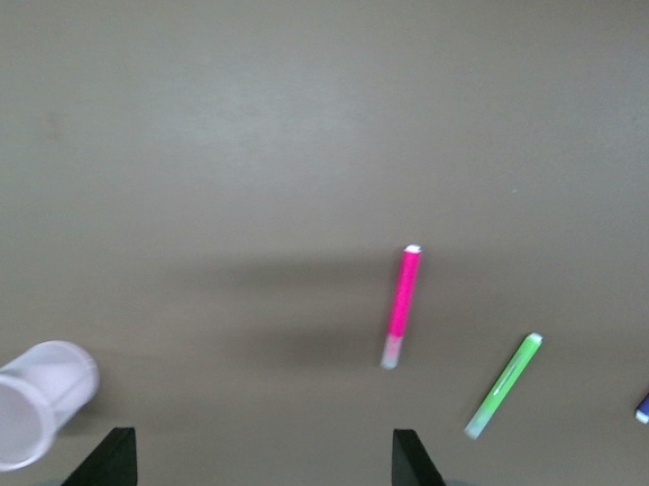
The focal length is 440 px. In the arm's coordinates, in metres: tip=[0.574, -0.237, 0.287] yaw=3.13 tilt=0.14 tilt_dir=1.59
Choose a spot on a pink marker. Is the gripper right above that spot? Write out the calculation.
Pink marker: pixel (413, 253)
Where the gripper would land: (281, 271)
Offset right in the picture: about 0.133 m
Offset up in the picture: about 0.019 m
Picture right, in the arm's axes = (cos(yaw), sin(yaw)) = (cos(3.13), sin(3.13)) = (-1.000, 0.012)
Picture up, in the arm's axes = (-sin(yaw), cos(yaw)) = (-0.012, -1.000)
Move = offset right * picture right + offset up * picture up = 0.133 * (-1.000, 0.012) + 0.019 * (-0.012, -1.000) = (-0.133, -0.017) m
Target = tip + move = (0.574, -0.237) + (-0.133, -0.017) = (0.441, -0.254) m
Distance to move = sqrt((-0.133)^2 + (-0.017)^2) = 0.134 m
Lined up (within 0.02 m)? 0.134 >= 0.02, so no
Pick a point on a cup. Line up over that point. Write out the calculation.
Cup: pixel (1, 420)
Where the gripper would land: (281, 271)
Offset right in the picture: about -0.276 m
Offset up in the picture: about -0.132 m
Picture right, in the arm's axes = (cos(yaw), sin(yaw)) = (cos(3.13), sin(3.13)) = (-1.000, 0.012)
Picture up, in the arm's axes = (-sin(yaw), cos(yaw)) = (-0.012, -1.000)
Move = offset right * picture right + offset up * picture up = -0.276 * (-1.000, 0.012) + (-0.132) * (-0.012, -1.000) = (0.278, 0.129) m
Target = tip + move = (0.574, -0.237) + (0.278, 0.129) = (0.852, -0.108) m
Distance to move = sqrt(0.278^2 + 0.129^2) = 0.306 m
Already lined up (within 0.02 m)? 0.306 >= 0.02, so no
